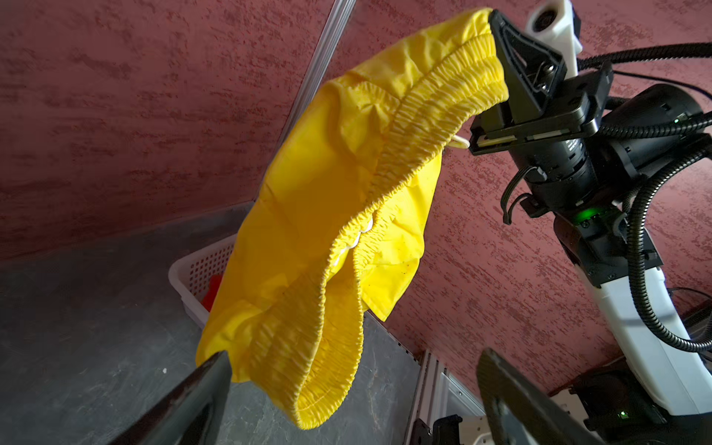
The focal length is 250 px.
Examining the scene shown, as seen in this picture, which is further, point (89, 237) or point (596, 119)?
point (89, 237)

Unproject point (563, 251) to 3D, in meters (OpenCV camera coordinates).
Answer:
(0.487, 0.067, 0.578)

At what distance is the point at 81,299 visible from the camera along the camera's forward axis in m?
0.417

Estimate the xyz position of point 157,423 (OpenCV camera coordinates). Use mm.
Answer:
(-49, 48, 63)

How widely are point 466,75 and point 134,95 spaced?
1.680 ft

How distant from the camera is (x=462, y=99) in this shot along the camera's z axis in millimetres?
149

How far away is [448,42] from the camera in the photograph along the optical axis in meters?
0.153

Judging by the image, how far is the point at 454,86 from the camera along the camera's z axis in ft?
0.489

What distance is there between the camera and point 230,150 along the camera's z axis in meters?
0.654

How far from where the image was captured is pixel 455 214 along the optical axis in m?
0.659

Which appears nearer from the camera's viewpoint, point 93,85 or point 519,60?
point 519,60

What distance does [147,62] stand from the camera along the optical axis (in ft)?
1.295

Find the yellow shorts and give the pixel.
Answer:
(308, 215)

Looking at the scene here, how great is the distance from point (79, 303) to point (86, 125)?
26.9 centimetres

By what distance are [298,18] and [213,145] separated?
339 millimetres

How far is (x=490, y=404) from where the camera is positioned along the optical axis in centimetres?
8.6

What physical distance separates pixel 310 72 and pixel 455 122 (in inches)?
26.64

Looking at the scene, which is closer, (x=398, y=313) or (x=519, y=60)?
(x=519, y=60)
